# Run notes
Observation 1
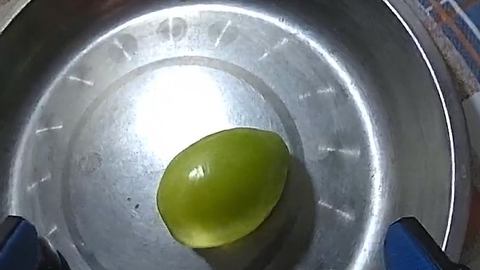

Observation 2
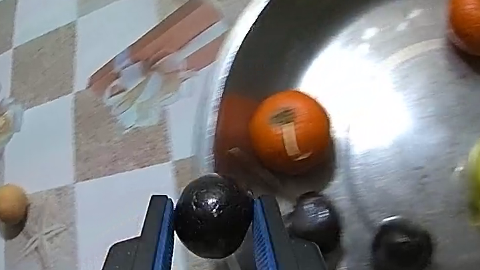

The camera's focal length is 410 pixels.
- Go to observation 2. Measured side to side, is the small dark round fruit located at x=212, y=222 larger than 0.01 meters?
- yep
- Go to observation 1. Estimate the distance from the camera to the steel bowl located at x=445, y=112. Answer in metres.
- ~0.128 meters
